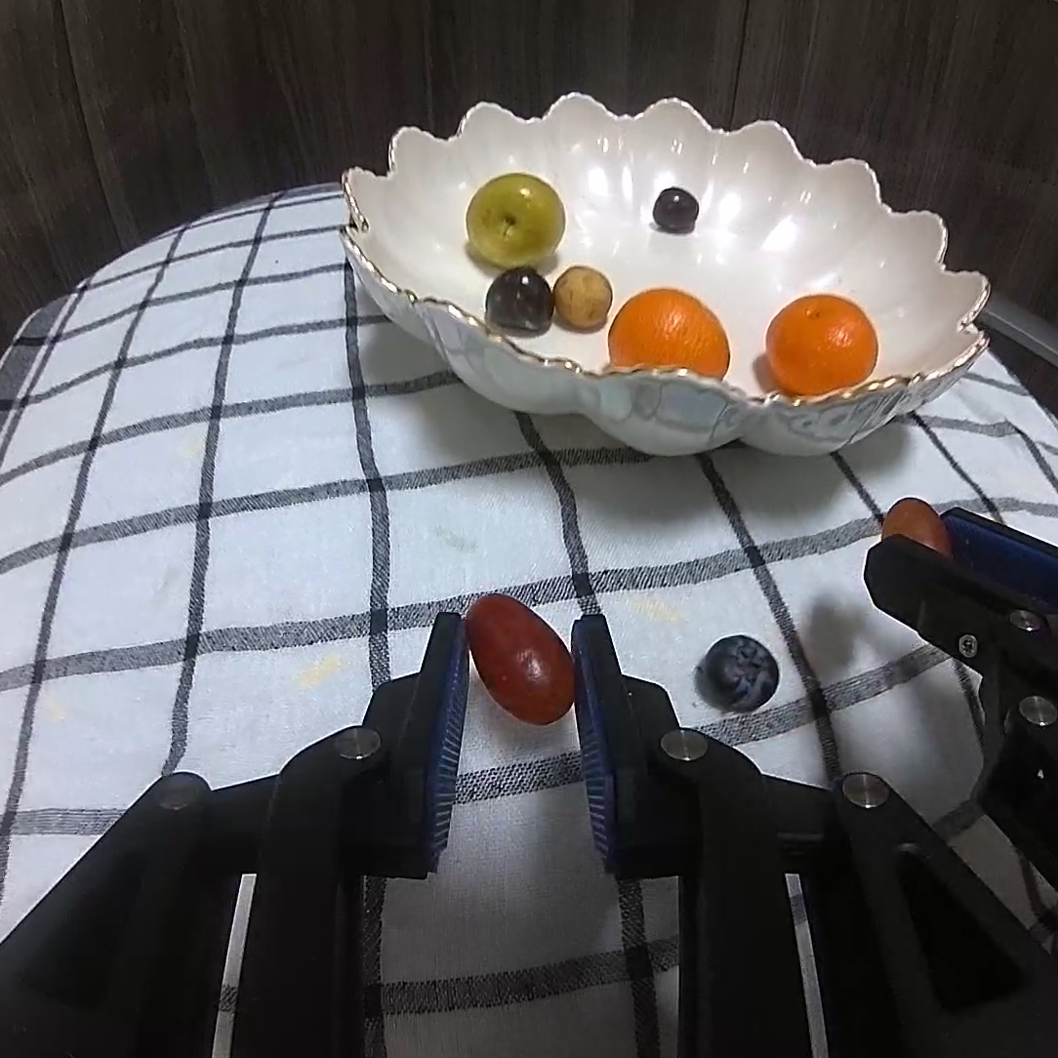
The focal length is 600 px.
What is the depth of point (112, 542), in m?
0.179
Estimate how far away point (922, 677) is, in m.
0.151
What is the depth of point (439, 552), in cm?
18.5
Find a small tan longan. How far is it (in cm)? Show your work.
Position in the image: (583, 297)
Endpoints: (583, 265), (583, 333)
Span in the image = 333 - 265 = 68 px
Real span ≈ 2.9 cm
Depth = focal length × real span / span in the image = 600 × 2.9 / 68 = 25.6 cm
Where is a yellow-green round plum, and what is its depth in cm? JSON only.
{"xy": [514, 219], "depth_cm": 25.8}
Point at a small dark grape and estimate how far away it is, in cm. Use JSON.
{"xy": [675, 209], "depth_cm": 30.8}
